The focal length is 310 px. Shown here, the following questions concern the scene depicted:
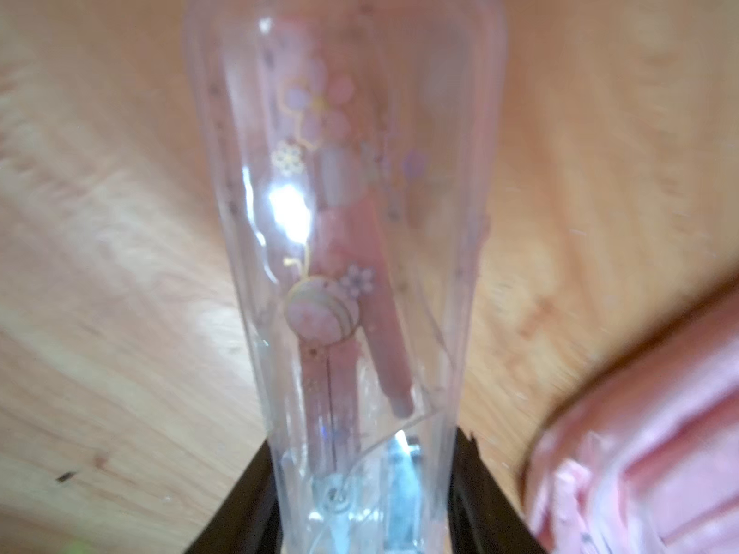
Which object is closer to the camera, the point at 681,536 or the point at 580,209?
the point at 580,209

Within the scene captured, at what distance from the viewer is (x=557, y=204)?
0.144m

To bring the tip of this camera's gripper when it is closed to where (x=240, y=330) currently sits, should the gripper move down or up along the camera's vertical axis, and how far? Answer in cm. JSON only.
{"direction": "up", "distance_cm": 2.8}

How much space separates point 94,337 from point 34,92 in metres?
0.071

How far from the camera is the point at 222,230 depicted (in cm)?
10.4

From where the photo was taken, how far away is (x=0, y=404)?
10.6cm

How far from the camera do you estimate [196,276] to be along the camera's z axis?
0.357 feet

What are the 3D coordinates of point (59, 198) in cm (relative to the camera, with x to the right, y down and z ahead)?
(-9.0, -2.1, 8.8)

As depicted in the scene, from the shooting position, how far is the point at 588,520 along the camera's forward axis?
0.697ft

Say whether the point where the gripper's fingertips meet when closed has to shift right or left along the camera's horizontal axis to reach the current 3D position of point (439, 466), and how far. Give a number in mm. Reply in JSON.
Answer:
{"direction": "right", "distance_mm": 20}

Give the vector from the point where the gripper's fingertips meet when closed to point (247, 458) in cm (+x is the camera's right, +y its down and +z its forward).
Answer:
(-5.7, 3.5, 5.7)

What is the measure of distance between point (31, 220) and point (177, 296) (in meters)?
0.043

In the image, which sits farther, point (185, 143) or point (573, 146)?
point (573, 146)

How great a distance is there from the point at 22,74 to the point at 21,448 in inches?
4.82

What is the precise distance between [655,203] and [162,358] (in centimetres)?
24.1

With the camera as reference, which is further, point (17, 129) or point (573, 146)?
point (573, 146)

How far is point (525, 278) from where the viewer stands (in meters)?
0.158

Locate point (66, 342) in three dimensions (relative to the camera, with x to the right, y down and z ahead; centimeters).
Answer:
(-10.3, 2.0, 10.4)

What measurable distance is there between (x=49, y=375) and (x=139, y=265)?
0.164 feet

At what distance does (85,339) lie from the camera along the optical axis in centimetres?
10.6

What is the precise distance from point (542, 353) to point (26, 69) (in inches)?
9.40

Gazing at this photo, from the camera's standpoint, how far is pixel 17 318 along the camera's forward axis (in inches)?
3.80

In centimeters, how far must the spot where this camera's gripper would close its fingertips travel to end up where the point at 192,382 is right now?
7.6

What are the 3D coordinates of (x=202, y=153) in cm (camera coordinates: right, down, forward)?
(-5.2, -3.6, 9.4)

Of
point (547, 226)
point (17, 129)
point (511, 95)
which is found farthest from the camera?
point (547, 226)

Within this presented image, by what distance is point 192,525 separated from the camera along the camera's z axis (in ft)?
0.529

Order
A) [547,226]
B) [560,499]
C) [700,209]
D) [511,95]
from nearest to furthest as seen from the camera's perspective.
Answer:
[511,95] → [547,226] → [700,209] → [560,499]
